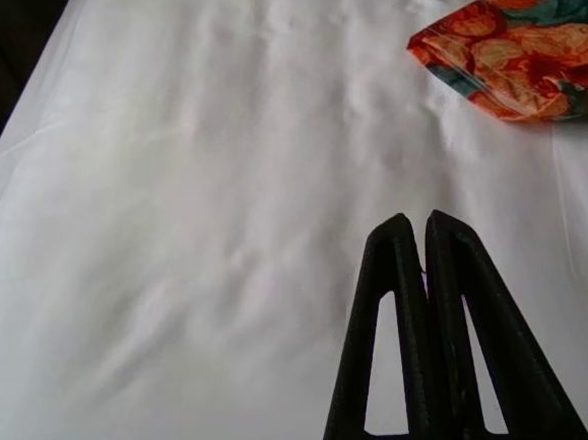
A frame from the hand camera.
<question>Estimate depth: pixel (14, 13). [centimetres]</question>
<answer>The depth is 161.5 centimeters.</answer>
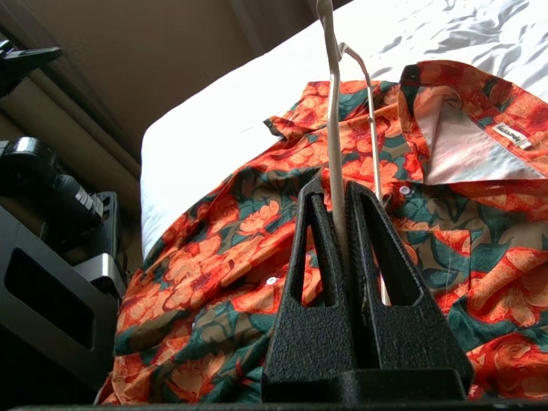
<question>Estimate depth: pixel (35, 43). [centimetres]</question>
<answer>The depth is 129.4 centimeters.</answer>
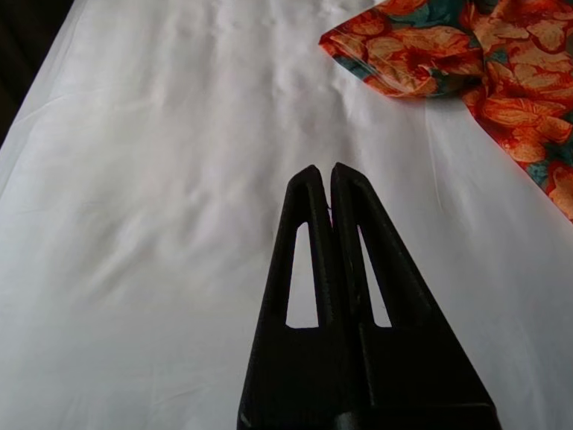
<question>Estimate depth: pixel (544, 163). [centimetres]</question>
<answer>The depth is 34.6 centimeters.</answer>
